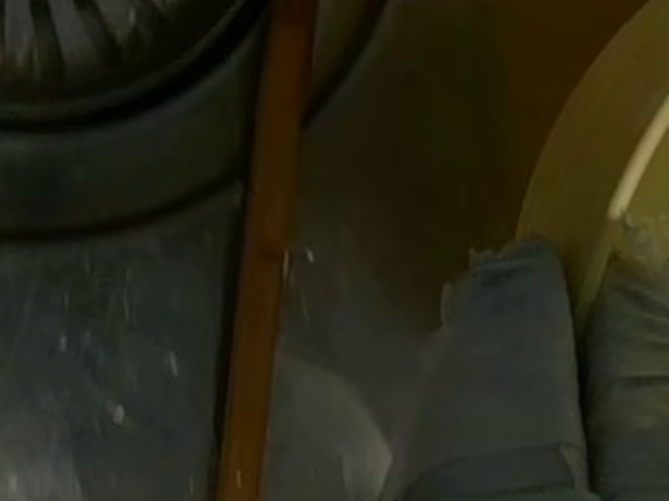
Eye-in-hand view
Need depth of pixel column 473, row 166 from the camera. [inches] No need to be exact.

8

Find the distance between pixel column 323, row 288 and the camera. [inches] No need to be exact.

8

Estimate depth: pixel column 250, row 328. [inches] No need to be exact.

8

